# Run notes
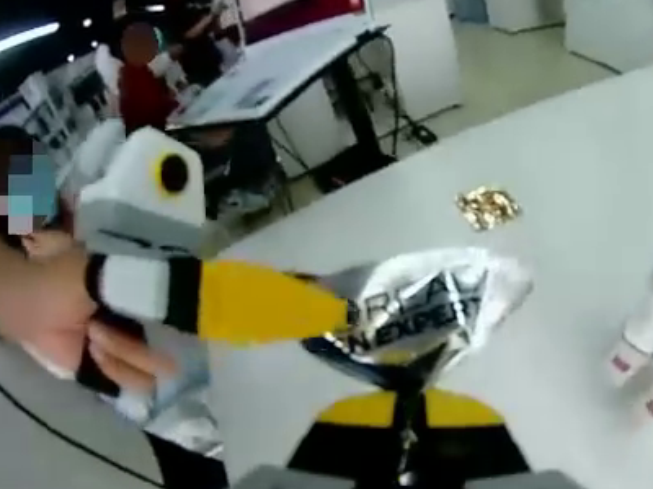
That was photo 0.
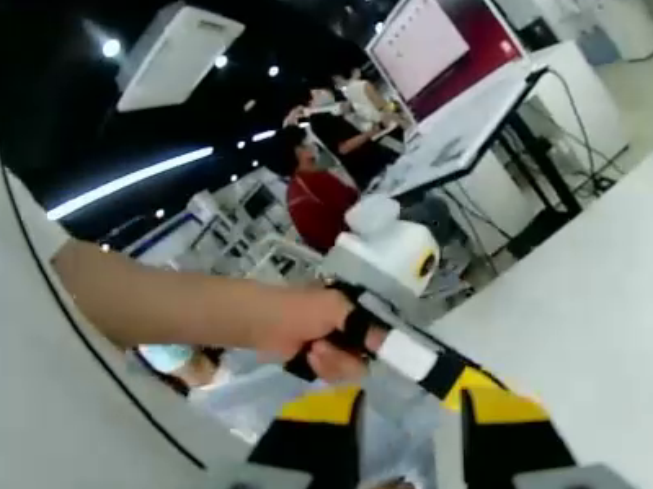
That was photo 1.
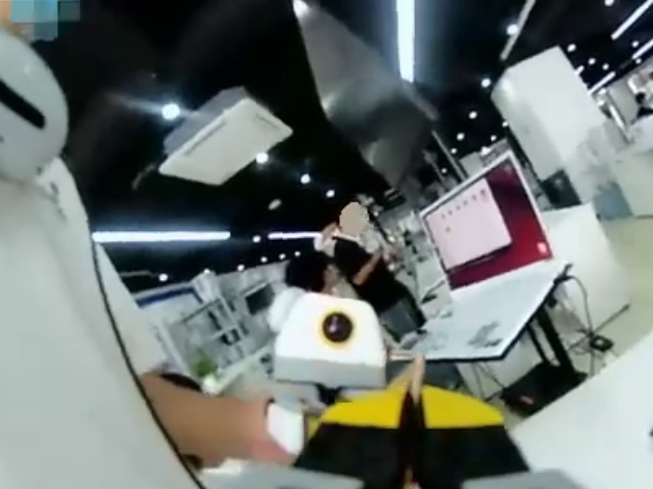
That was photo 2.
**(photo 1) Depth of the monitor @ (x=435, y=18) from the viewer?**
Measured from the camera, the monitor @ (x=435, y=18) is 1.6 ft away.

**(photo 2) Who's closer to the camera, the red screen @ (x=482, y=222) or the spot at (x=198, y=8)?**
Checking the red screen @ (x=482, y=222) against the spot at (x=198, y=8), the one with less depth is the red screen @ (x=482, y=222).

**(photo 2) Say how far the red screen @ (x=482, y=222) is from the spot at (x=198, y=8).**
The red screen @ (x=482, y=222) and the spot at (x=198, y=8) sit about 7.2 ft from each other.

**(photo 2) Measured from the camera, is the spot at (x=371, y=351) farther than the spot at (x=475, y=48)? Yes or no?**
No

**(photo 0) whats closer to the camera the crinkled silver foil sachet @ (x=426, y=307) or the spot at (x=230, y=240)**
When the crinkled silver foil sachet @ (x=426, y=307) and the spot at (x=230, y=240) are compared by distance to the camera, the closer is the crinkled silver foil sachet @ (x=426, y=307).

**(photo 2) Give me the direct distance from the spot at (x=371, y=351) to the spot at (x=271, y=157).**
The direct distance between the spot at (x=371, y=351) and the spot at (x=271, y=157) works out to 14.0 ft.

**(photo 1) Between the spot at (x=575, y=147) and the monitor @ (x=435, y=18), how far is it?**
Between the monitor @ (x=435, y=18) and the spot at (x=575, y=147), the distance is 5.4 ft.

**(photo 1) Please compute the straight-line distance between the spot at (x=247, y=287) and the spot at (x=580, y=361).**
The estimated distance from the spot at (x=580, y=361) to the spot at (x=247, y=287) is 1.0 ft.

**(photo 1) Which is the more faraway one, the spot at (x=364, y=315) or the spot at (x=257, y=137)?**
Between the spot at (x=364, y=315) and the spot at (x=257, y=137), the one lying at greater depth is the spot at (x=257, y=137).

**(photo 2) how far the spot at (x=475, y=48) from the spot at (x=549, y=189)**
From the spot at (x=475, y=48) to the spot at (x=549, y=189) it is 7.7 ft.

